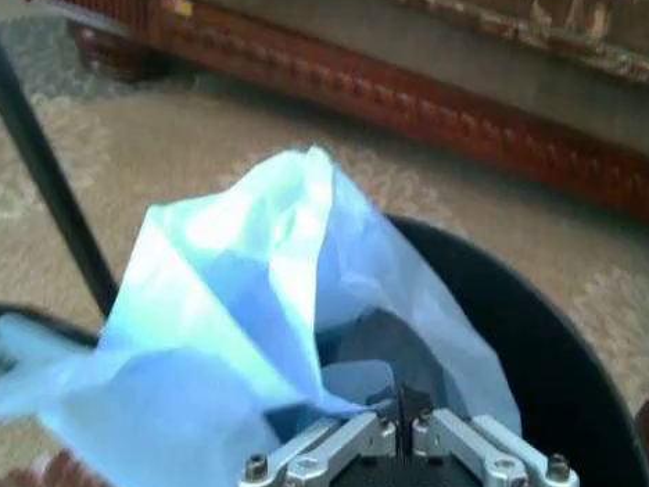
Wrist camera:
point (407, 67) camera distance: 79 cm
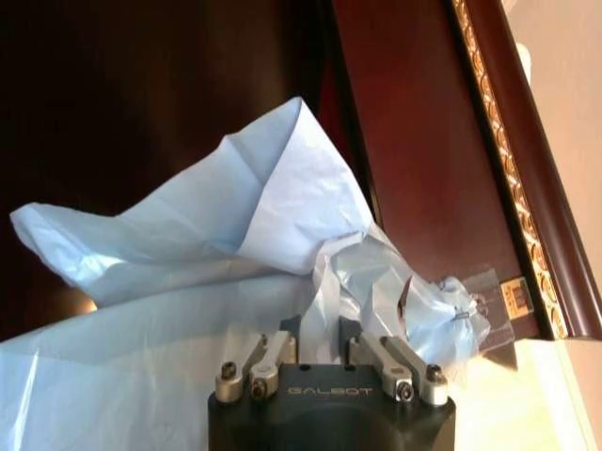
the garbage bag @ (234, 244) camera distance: 27 cm
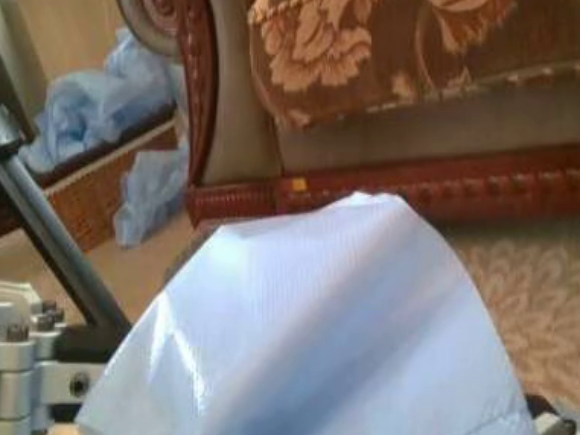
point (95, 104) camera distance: 154 cm
